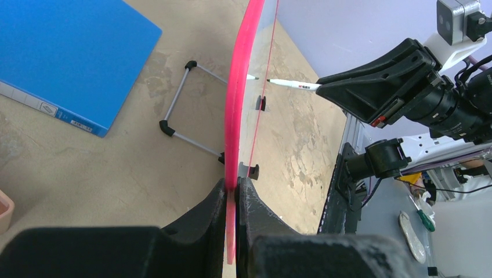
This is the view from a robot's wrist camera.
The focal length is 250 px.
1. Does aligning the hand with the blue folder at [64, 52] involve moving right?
no
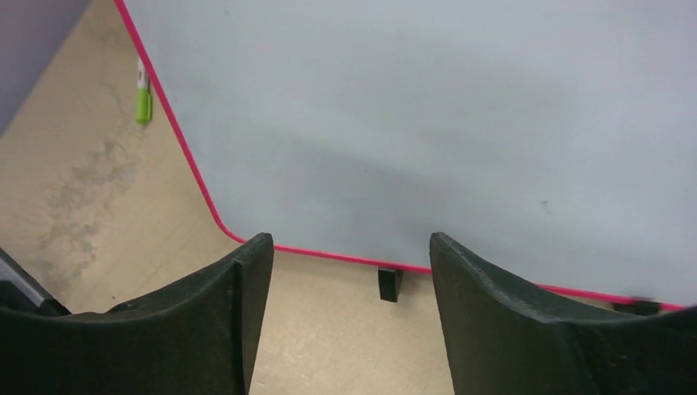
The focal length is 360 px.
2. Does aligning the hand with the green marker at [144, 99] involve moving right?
no
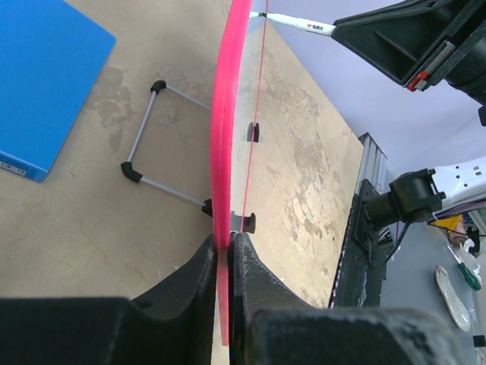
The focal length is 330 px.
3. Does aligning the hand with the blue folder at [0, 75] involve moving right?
no
